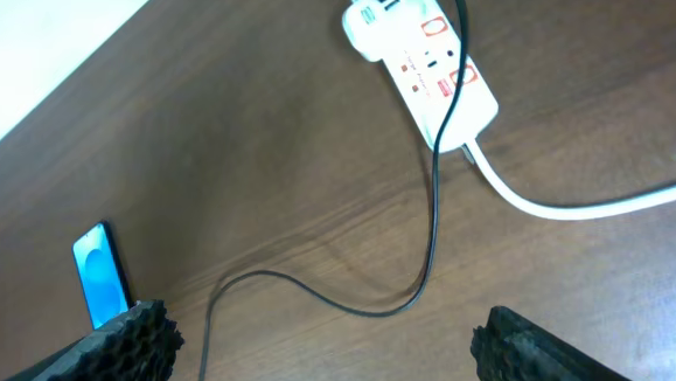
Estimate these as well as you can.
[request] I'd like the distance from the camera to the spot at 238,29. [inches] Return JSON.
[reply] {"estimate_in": 18.0}
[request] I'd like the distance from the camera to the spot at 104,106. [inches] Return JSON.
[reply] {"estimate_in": 21.2}
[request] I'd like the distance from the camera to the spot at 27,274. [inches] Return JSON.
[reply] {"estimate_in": 22.5}
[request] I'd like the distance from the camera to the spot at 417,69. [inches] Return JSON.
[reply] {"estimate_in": 13.4}
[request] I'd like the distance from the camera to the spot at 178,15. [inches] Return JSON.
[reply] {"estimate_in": 19.7}
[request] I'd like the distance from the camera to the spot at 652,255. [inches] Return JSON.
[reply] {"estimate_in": 11.3}
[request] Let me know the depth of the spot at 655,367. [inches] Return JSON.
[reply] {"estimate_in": 11.0}
